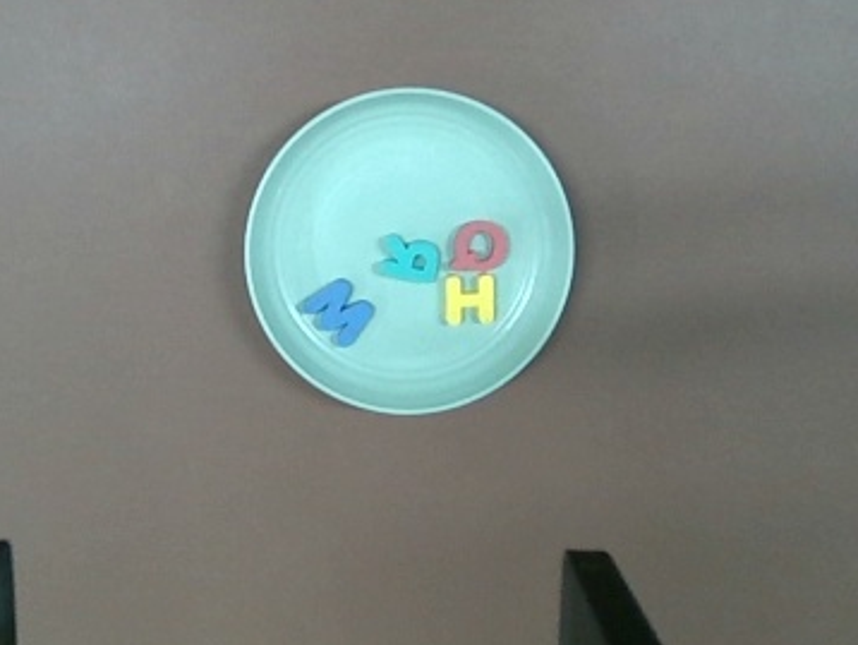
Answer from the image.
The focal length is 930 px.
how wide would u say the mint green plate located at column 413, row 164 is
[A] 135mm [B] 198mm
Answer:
B
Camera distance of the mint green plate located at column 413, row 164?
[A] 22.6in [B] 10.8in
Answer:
A
